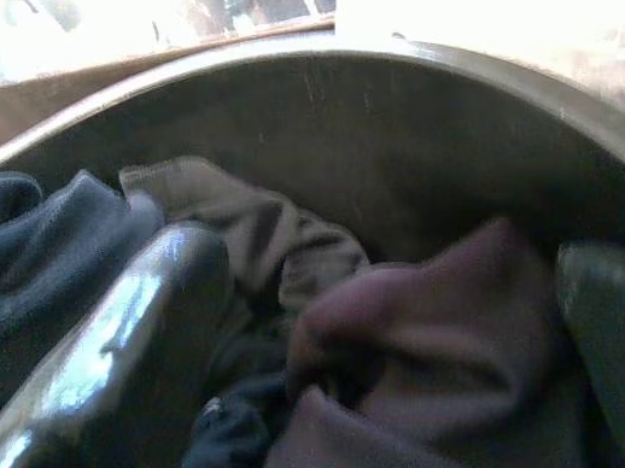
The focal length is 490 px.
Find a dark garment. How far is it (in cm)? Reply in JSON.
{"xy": [439, 362], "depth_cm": 10.8}
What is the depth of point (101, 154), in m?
0.192
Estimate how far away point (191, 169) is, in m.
0.194
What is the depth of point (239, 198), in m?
0.197
